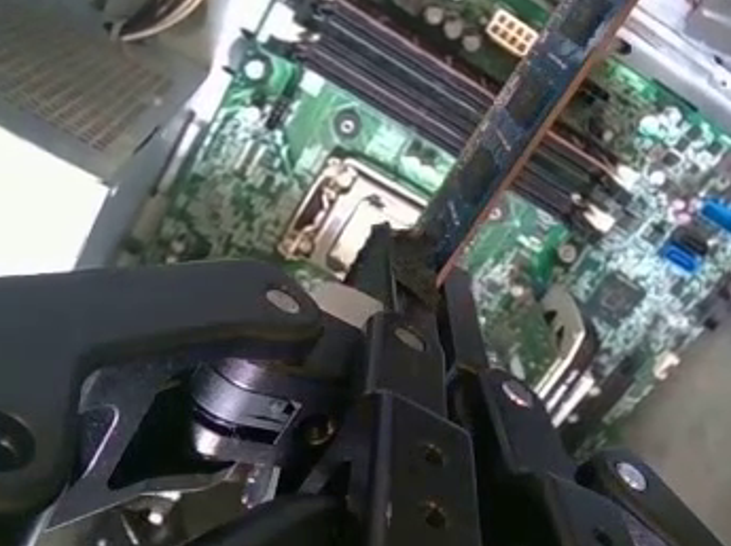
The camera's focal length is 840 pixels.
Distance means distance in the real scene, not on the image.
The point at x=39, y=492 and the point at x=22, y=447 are 0.2 in apart.
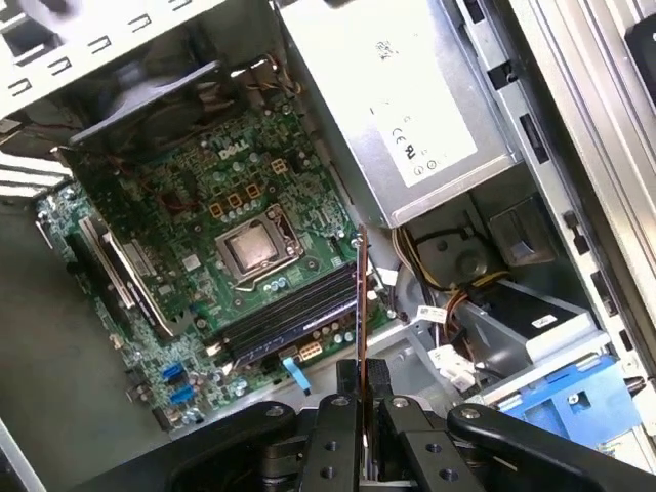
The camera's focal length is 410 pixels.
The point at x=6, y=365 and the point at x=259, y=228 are 7.9 in apart.
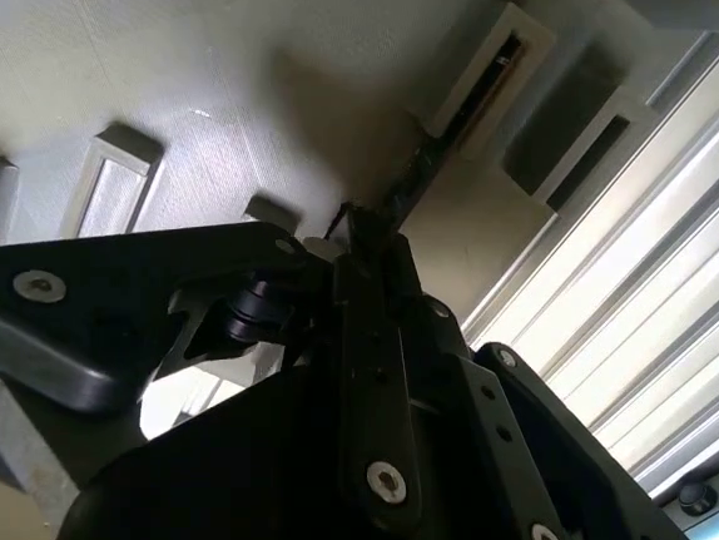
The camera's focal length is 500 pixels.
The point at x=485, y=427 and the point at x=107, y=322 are 2.3 in apart.
